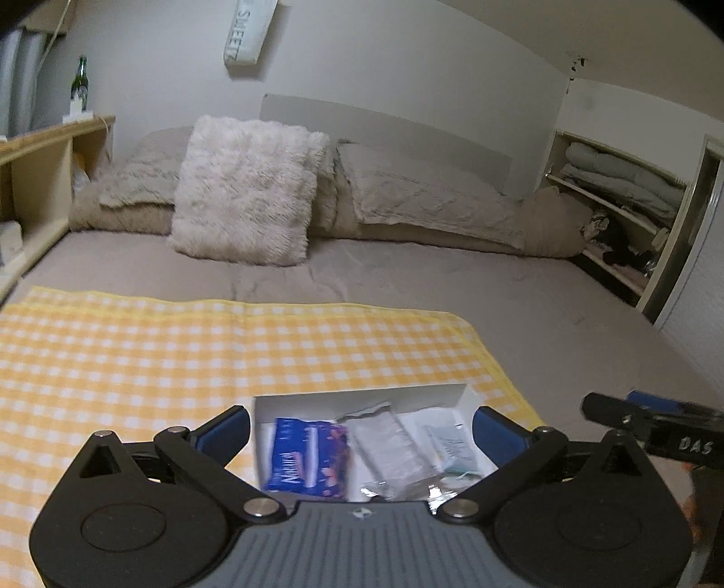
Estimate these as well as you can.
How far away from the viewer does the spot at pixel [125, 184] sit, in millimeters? Its depth is about 671 millimeters.
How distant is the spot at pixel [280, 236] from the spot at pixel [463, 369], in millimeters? I'd say 495 millimeters.
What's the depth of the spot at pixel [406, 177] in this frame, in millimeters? 1024 millimeters, roughly.
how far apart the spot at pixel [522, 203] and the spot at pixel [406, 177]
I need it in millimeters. About 705 millimeters.
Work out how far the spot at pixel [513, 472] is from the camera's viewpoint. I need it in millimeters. Roughly 71 millimeters from the viewpoint.
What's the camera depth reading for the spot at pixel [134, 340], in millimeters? The camera is 465 millimeters from the spot at pixel [134, 340].
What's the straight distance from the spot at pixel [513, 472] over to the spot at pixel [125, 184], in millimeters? That's roughly 987 millimeters.
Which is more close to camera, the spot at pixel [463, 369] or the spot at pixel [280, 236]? That would be the spot at pixel [463, 369].
